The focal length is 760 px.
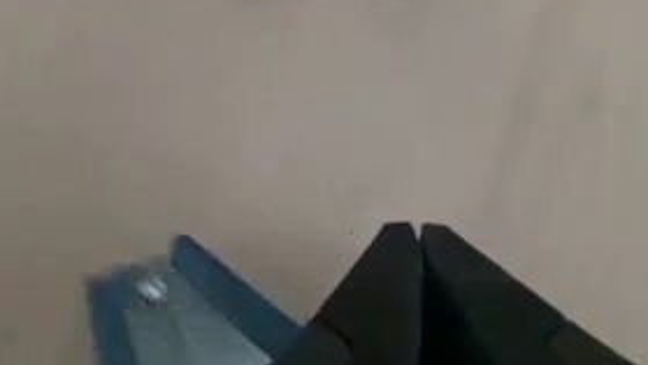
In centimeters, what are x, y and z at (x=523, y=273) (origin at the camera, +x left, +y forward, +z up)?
(-3.8, 14.5, -1.7)

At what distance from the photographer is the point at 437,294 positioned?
84mm

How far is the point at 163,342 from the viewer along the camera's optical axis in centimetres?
12.8

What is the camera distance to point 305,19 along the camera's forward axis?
14.1cm

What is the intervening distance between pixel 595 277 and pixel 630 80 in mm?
41

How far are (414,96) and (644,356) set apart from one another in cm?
6.8

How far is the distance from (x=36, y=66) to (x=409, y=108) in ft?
0.22

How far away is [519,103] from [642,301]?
0.152 ft

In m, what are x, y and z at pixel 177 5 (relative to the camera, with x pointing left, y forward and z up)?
(0.026, 0.137, 0.032)

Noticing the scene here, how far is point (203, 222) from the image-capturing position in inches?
5.28

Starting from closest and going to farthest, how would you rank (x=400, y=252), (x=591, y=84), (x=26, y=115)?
(x=400, y=252) < (x=26, y=115) < (x=591, y=84)

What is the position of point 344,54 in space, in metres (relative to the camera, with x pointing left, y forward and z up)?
(-0.004, 0.142, 0.024)

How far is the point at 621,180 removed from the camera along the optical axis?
0.493 feet

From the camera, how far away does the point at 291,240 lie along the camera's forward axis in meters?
0.14

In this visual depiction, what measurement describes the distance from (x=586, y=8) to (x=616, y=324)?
0.210ft

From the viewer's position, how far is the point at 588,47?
5.97 inches

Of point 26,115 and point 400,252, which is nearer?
point 400,252

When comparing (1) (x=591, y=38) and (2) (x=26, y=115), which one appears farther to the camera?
(1) (x=591, y=38)

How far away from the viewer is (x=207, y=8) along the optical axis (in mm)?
138

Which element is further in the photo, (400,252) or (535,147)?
(535,147)

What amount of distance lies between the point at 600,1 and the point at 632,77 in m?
0.02

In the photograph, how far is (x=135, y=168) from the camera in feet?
0.44

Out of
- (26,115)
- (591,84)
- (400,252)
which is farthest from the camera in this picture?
(591,84)
